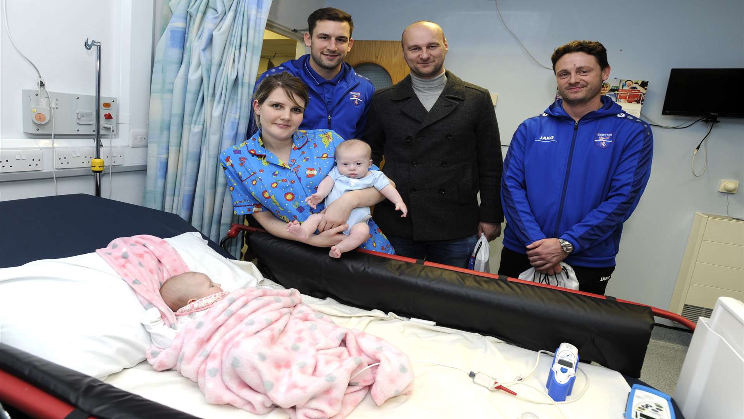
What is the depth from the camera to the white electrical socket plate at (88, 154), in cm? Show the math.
Opposite edges: (55, 158), (123, 157)
True span across the view ≈ 30.3 cm
Span in pixels = √((123 − 55)² + (158 − 157)²) = 68 px
Focal length ≈ 420 px
Depth = focal length × true span / span in pixels = 420 × 30.3 / 68 = 187.1 cm
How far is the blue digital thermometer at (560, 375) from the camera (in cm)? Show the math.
Opposite edges: (570, 343), (555, 401)
True span across the view ≈ 17.4 cm
Span in pixels = √((570 − 555)² + (401 − 343)²) = 60 px
Depth = focal length × true span / span in pixels = 420 × 17.4 / 60 = 121.8 cm
